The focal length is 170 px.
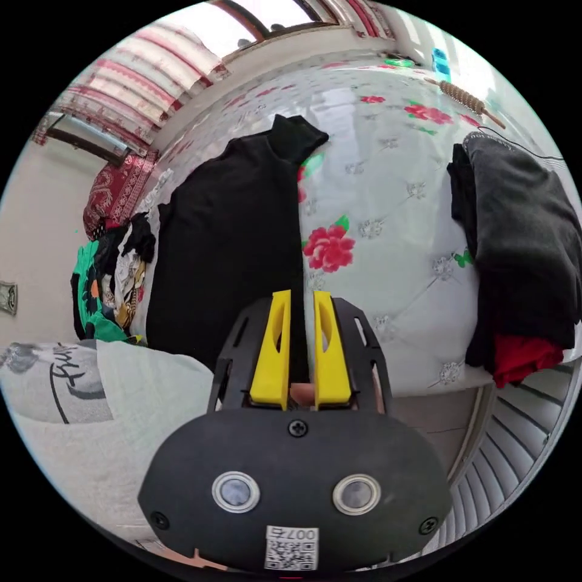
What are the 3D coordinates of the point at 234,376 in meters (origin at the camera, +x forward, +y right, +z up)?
(0.066, -0.024, -0.034)

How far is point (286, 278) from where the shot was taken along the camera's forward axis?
27.5cm

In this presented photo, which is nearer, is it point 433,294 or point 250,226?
point 433,294

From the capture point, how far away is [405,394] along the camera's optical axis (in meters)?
0.19

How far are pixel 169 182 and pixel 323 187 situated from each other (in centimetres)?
100.7

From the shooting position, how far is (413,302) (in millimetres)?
194

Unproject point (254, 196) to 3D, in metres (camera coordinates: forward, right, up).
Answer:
(0.312, -0.072, 0.206)

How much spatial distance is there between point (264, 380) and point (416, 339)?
216 mm

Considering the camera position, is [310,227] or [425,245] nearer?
[425,245]

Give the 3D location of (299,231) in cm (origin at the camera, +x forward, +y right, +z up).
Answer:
(28.7, 1.8, 11.4)

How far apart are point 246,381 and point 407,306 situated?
0.727 ft

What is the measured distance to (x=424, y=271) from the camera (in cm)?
19.2

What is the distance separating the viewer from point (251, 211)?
309 millimetres

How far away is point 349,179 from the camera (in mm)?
262

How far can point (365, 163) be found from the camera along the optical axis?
0.825ft

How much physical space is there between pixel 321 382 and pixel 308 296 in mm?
200

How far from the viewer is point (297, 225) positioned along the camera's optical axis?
0.951ft

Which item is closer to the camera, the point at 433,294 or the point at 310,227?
the point at 433,294

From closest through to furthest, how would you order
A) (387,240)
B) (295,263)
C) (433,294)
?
(433,294), (387,240), (295,263)

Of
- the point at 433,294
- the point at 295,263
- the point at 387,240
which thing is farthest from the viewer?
the point at 295,263

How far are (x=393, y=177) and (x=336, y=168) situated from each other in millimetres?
114

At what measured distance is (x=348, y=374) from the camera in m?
0.07

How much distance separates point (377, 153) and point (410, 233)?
0.646 ft
